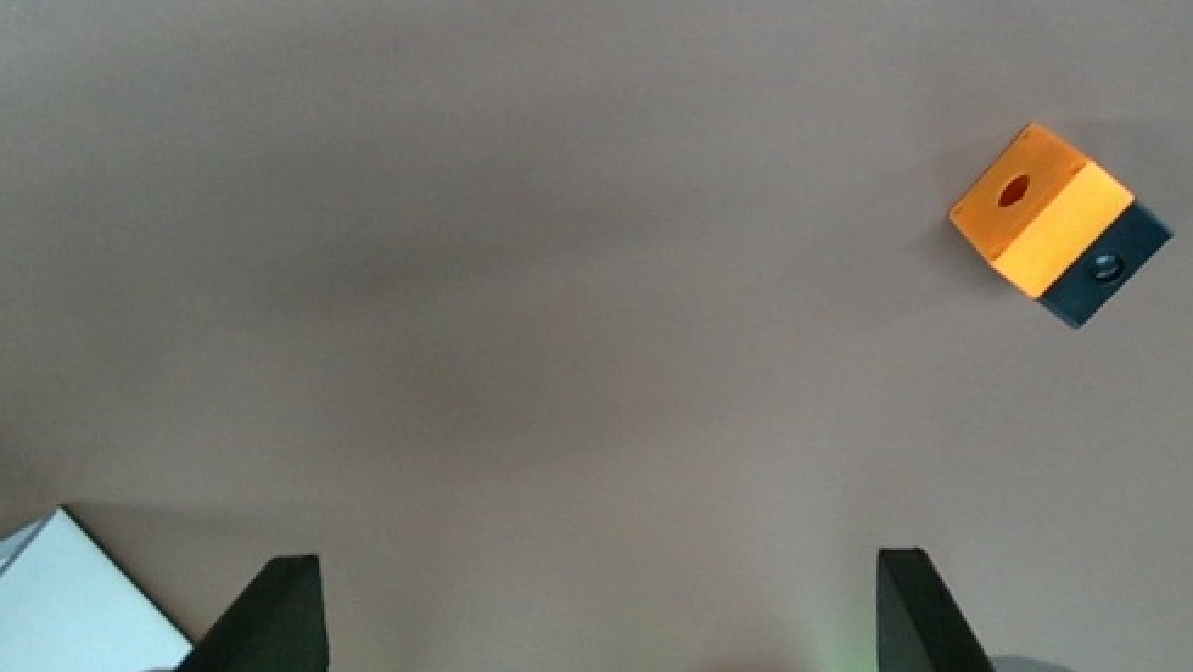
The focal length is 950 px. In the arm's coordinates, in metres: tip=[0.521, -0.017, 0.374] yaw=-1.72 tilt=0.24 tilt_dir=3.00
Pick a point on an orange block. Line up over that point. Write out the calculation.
Orange block: pixel (1053, 227)
Where the gripper would land: (634, 91)
Gap right in the image ≈ 0.209 m
Gap up in the image ≈ -0.056 m
Image right, in the arm's axes = (cos(yaw), sin(yaw)) = (cos(-1.72), sin(-1.72)) = (-0.149, -0.989)
Image up, in the arm's axes = (-sin(yaw), cos(yaw)) = (0.989, -0.149)
Move = gap right × image right + gap up × image up = 0.209 × (-0.149, -0.989) + (-0.056) × (0.989, -0.149) = (-0.087, -0.198) m
Goal = tip + move = (0.521, -0.017) + (-0.087, -0.198) = (0.434, -0.215) m
Distance to move = √((-0.087)² + (-0.198)²) = 0.216 m
Lined up already (within 0.02 m)? 0.216 ≥ 0.02, so no
